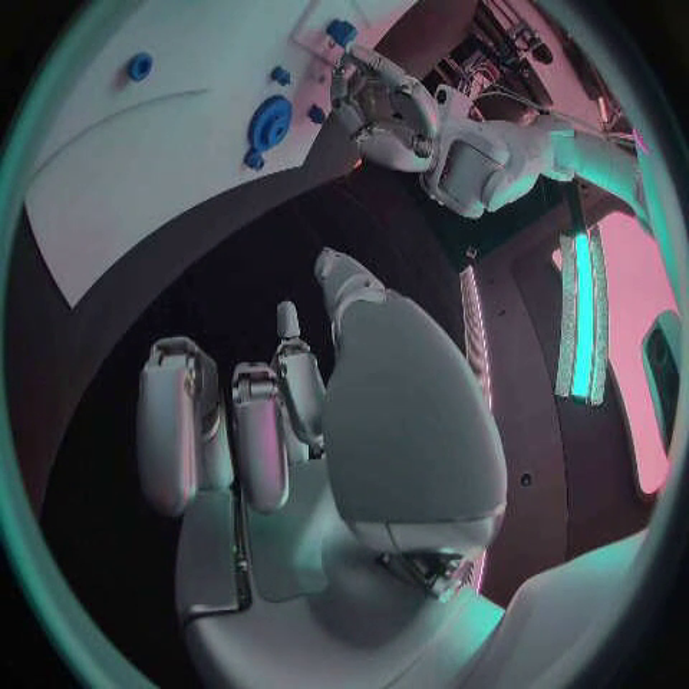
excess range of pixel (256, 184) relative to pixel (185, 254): 1.8 inches
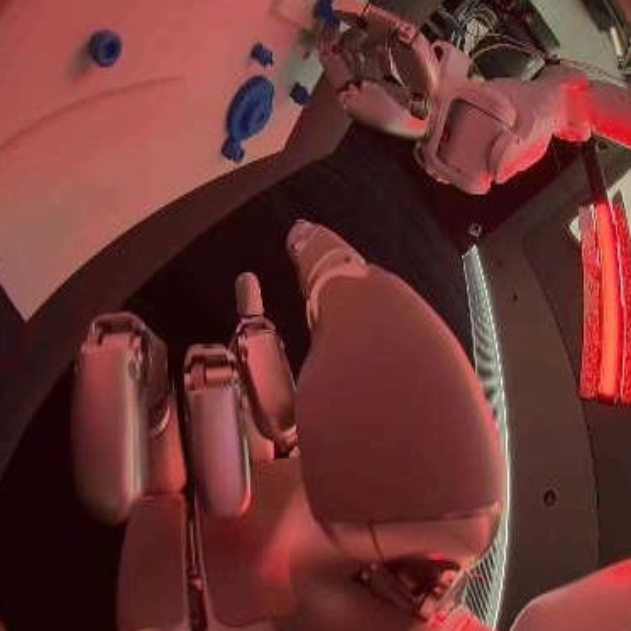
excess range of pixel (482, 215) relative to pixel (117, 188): 86.7 inches
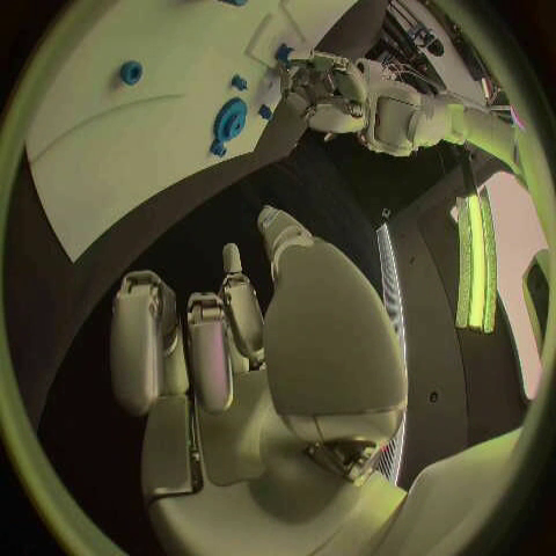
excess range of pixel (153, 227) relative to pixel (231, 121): 1.5 inches
